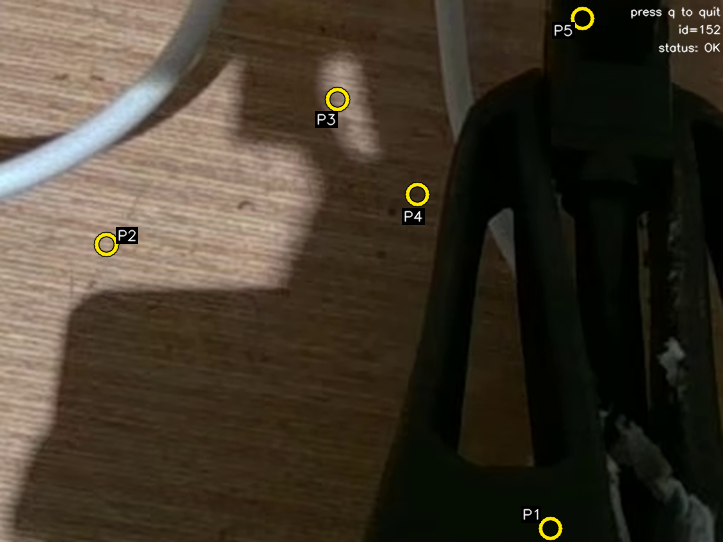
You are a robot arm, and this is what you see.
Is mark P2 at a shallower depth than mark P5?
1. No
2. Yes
1

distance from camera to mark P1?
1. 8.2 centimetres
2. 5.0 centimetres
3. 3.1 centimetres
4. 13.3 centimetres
1

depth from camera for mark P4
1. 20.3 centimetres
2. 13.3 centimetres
2

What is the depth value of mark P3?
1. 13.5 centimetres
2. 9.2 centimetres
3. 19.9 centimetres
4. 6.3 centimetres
1

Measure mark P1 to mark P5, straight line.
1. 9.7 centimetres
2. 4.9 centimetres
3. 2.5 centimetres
2

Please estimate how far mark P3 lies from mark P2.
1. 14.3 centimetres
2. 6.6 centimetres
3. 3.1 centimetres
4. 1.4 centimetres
3

